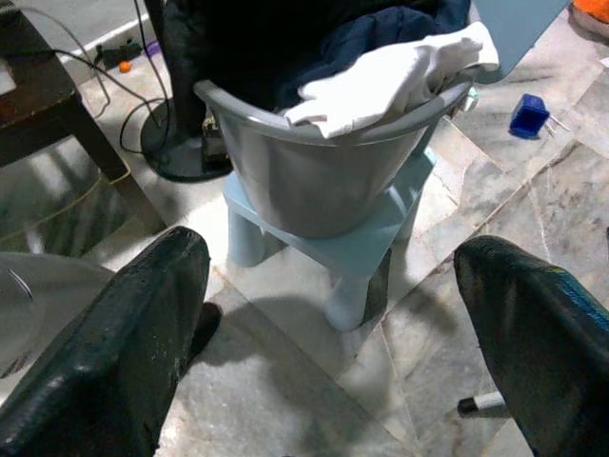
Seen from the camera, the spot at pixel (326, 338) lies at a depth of 82 cm.
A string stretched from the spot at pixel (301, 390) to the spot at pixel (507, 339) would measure 77 cm.
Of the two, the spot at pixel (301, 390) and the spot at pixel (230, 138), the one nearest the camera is the spot at pixel (230, 138).
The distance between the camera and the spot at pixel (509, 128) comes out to 106 cm.
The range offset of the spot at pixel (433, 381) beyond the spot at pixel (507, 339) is 71 cm.
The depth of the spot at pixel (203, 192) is 97 cm.
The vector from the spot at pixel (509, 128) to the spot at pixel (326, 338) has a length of 76 cm.
